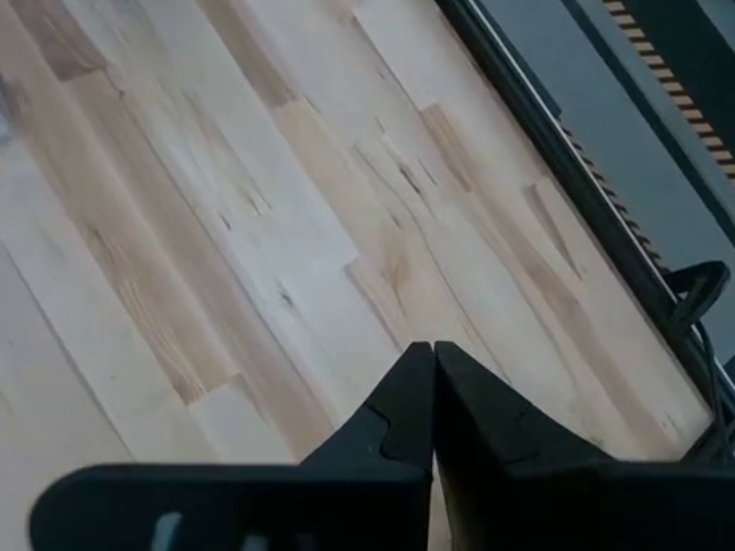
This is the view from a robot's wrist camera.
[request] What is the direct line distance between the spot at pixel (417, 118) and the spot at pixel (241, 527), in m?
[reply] Around 0.481 meters.
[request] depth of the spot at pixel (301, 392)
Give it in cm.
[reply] The depth is 38.3 centimeters.
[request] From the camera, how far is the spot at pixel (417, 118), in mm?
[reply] Estimated at 482 millimeters.
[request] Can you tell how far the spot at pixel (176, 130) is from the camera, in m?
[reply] Around 0.411 meters.
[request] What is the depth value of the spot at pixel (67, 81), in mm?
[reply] 397 millimeters from the camera.
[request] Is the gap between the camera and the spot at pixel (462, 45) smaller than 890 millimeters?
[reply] Yes.
